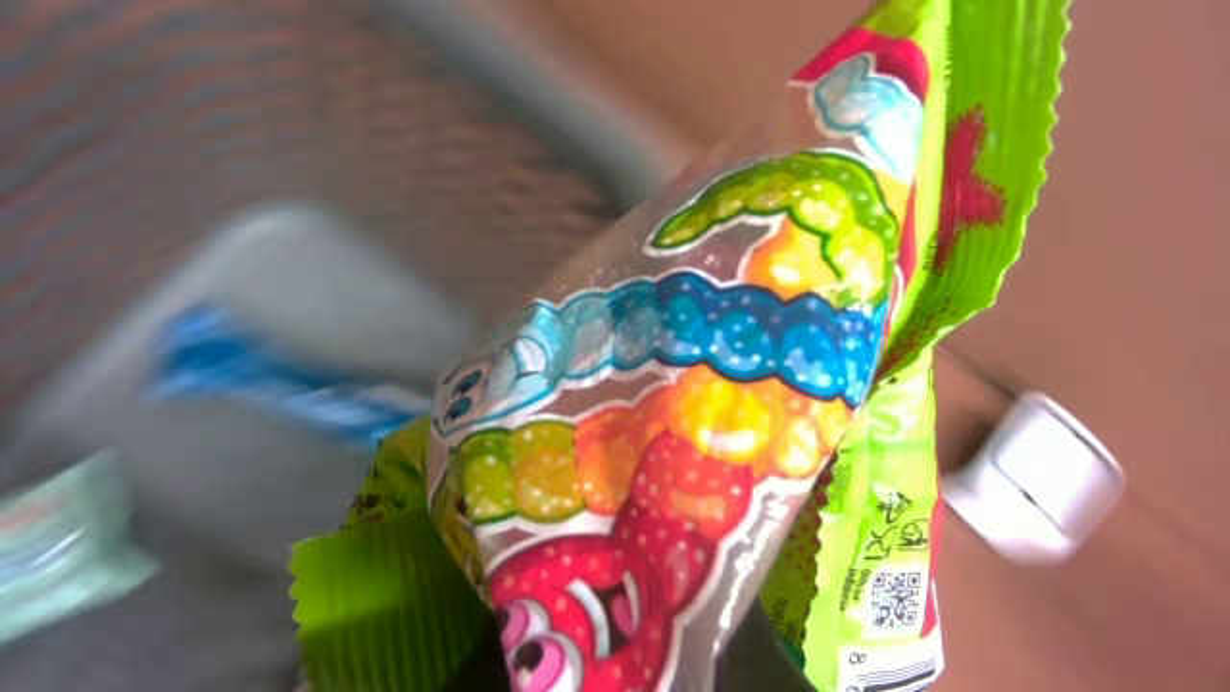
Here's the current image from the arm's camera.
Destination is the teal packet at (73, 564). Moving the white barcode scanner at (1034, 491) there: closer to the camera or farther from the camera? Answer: closer
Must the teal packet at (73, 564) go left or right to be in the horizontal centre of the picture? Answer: right
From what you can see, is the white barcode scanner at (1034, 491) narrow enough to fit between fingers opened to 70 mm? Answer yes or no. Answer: No
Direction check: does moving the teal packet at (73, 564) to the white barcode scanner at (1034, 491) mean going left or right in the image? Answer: right
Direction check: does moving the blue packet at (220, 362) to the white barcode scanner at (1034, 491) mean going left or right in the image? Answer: right
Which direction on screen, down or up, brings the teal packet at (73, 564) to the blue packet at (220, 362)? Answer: up
